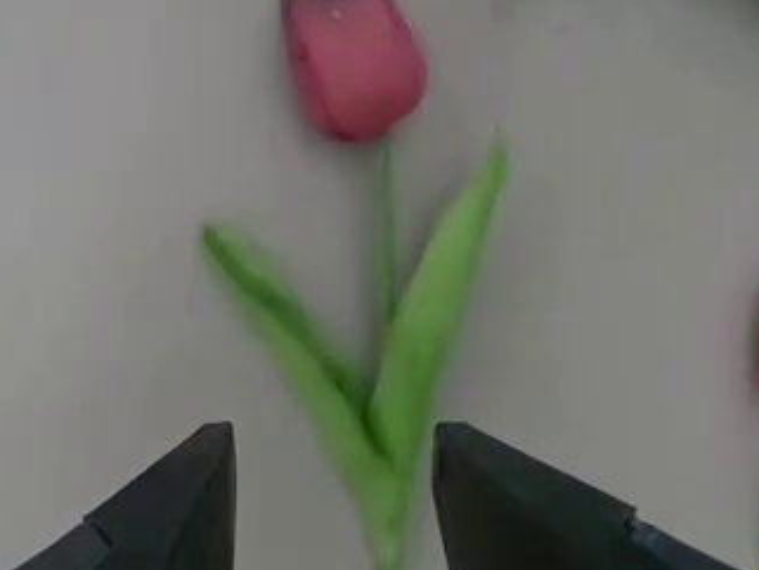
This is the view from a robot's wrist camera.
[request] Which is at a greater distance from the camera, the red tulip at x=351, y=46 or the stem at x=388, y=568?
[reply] stem
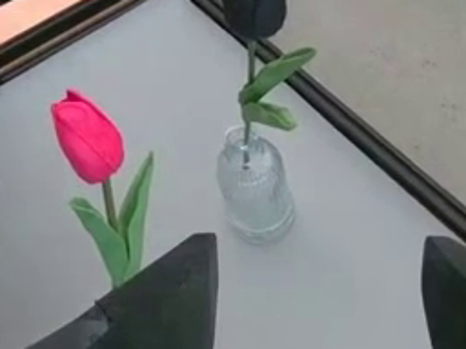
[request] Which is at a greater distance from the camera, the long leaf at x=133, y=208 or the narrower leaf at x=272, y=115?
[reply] narrower leaf
